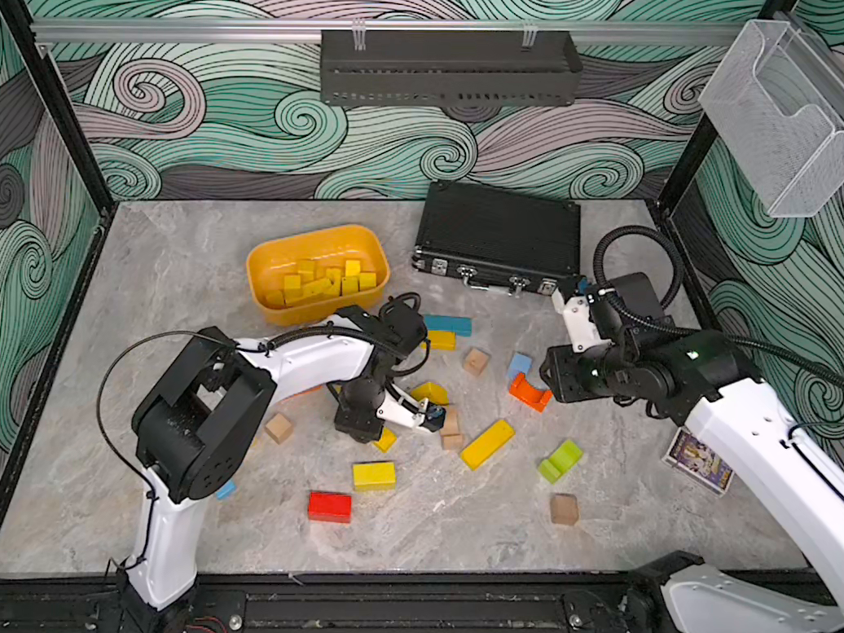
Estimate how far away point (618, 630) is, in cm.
73.6
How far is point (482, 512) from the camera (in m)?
0.85
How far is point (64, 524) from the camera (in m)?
0.83
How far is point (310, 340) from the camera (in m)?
0.61
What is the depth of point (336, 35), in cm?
95.3
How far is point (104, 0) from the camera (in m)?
0.96
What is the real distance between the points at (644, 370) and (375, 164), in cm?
76.3
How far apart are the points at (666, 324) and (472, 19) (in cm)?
60.3
